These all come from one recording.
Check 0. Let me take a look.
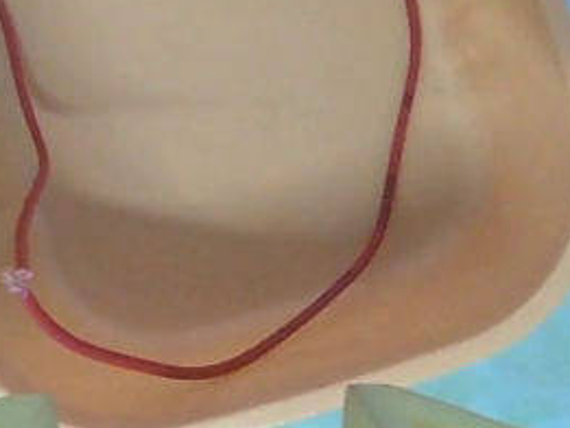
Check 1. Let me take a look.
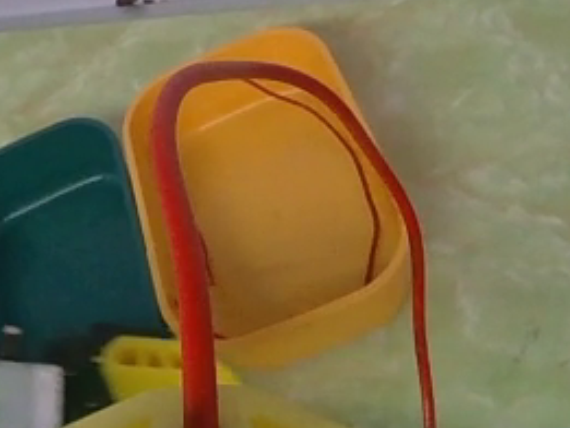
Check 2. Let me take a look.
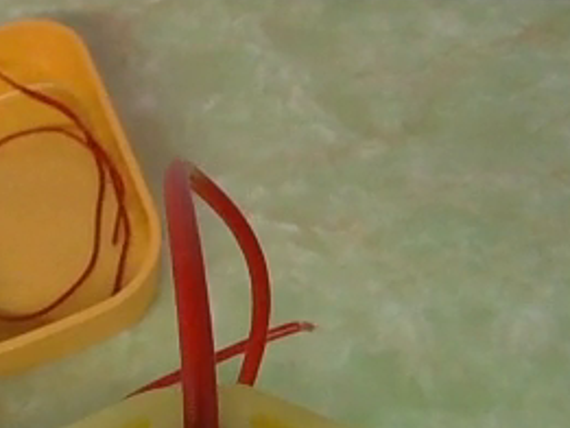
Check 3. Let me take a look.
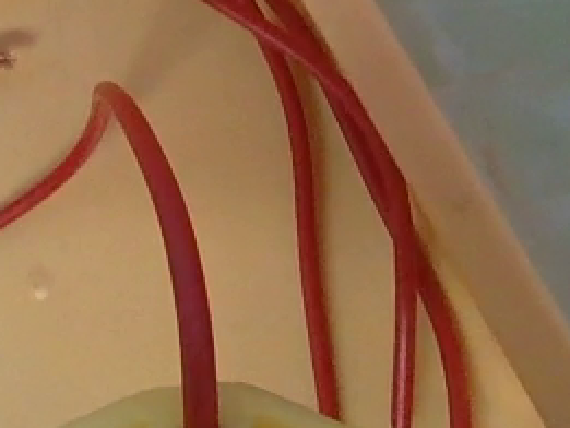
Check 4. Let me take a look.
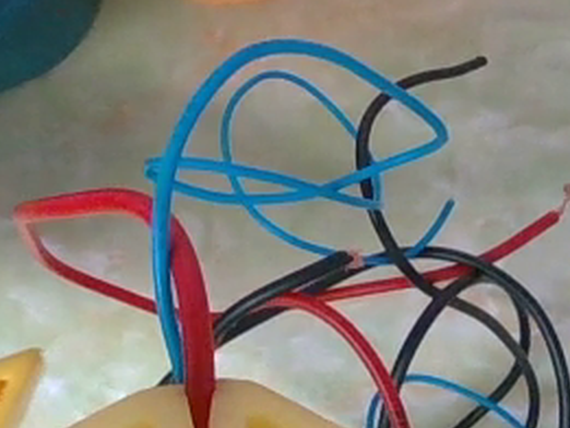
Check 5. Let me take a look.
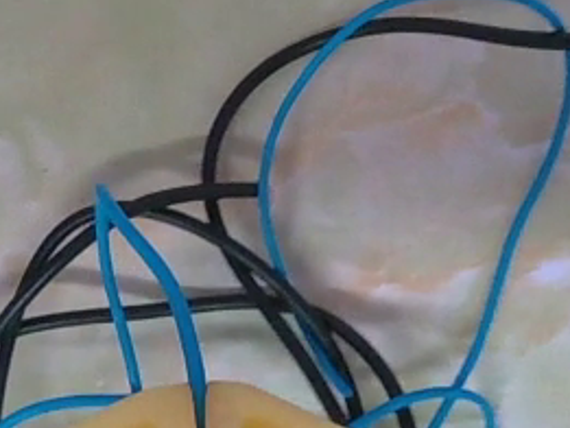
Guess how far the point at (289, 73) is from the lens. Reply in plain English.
180 mm, roughly.
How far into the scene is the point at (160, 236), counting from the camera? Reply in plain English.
Roughly 188 mm.
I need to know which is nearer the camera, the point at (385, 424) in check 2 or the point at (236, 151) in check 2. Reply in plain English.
The point at (385, 424) in check 2 is nearer.
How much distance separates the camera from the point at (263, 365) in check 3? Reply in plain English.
It's about 149 mm away.
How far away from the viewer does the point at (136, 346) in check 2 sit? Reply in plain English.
Roughly 544 mm.
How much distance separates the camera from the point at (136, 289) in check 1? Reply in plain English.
624 mm.
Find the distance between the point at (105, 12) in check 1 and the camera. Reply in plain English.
It's roughly 846 mm from the lens.
